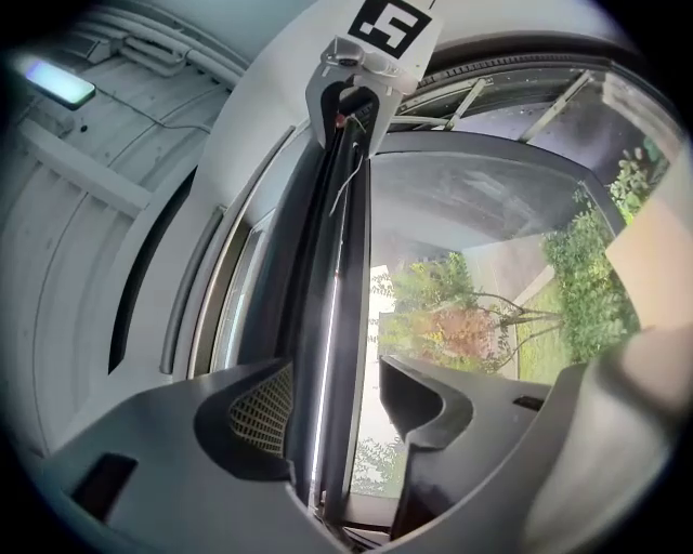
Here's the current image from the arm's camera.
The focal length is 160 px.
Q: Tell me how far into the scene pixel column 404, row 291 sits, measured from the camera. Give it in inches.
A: 8.4 inches
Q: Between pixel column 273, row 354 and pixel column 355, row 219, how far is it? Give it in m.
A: 0.183 metres
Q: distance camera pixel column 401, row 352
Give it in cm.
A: 18.5 centimetres
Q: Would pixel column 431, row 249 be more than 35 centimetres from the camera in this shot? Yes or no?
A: no
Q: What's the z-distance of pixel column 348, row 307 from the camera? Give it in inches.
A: 6.6 inches
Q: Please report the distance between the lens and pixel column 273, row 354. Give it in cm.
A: 11.9 centimetres
